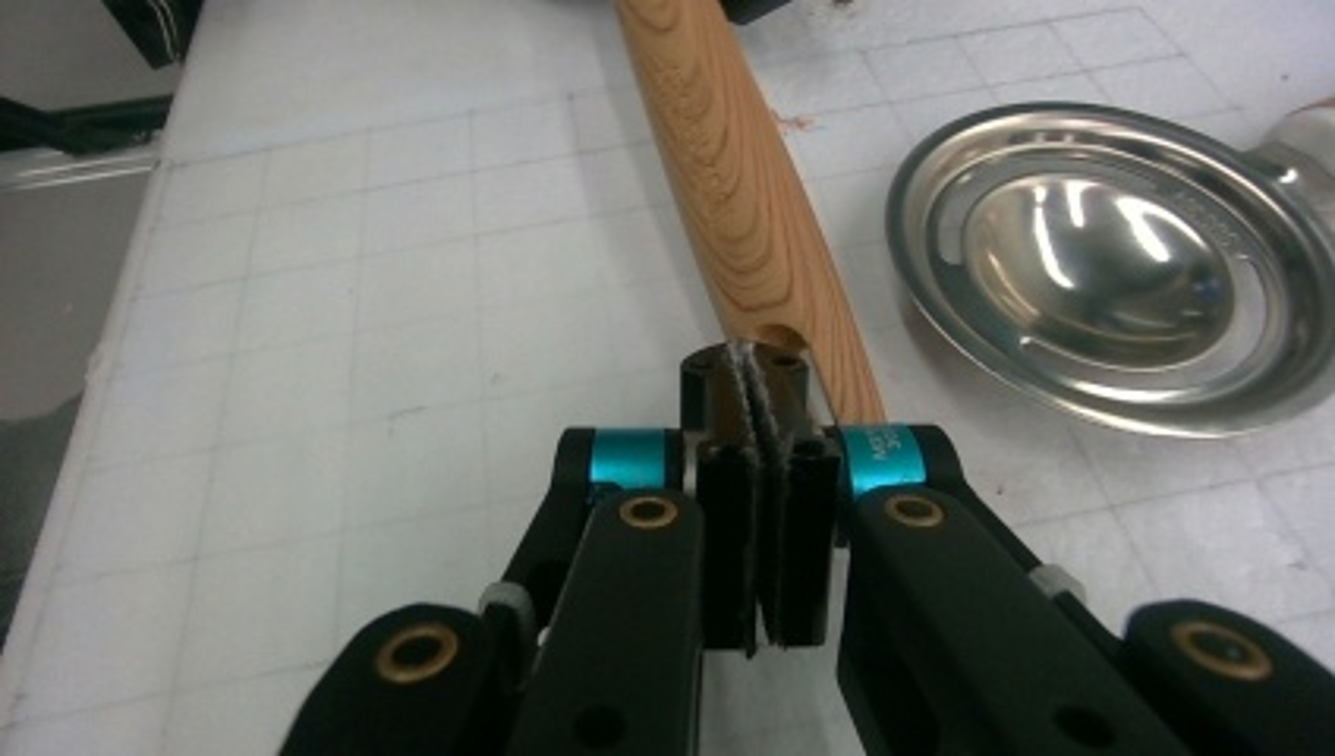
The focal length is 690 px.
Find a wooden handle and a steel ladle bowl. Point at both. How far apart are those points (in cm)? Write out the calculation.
Wooden handle: at (747, 215), depth ≈ 11.0 cm
Steel ladle bowl: at (1116, 259), depth ≈ 11.5 cm
Difference across the image ≈ 6.3 cm
Depth difference = 11.5 − 11.0 = 0.5 cm
Distance = √(difference across the image² + depth difference²) = √(6.3² + 0.5²) = 6.3 cm
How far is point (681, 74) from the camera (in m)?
0.13
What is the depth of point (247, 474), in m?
0.12
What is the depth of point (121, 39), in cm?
131.4
